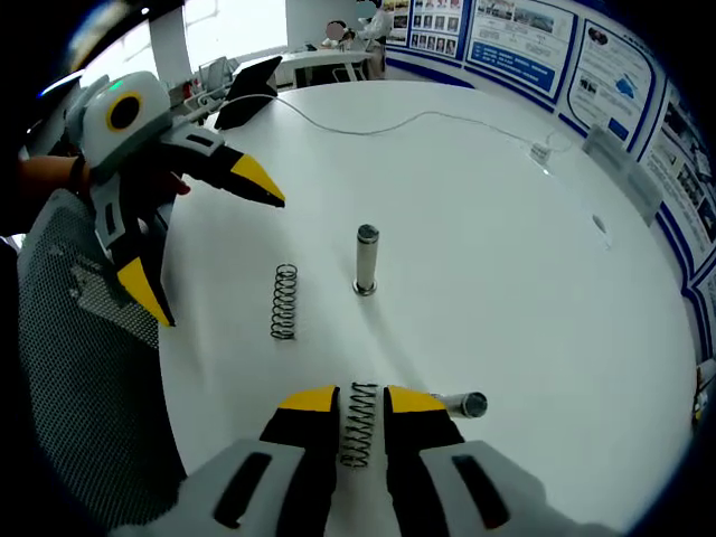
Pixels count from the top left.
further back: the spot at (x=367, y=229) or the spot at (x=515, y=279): the spot at (x=515, y=279)
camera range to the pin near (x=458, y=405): 82 mm
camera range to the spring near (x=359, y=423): 122 mm
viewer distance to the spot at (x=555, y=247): 203 mm
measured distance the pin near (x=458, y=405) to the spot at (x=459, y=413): 4 mm
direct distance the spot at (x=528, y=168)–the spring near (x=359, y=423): 429 mm
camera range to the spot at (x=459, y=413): 81 mm
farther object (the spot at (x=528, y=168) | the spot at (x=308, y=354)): the spot at (x=528, y=168)
